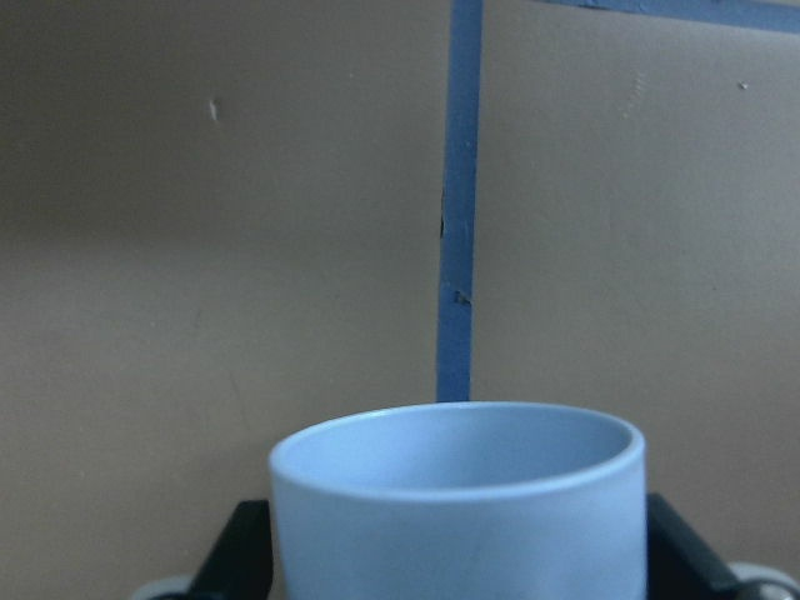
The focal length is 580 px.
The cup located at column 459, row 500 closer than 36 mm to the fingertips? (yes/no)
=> No
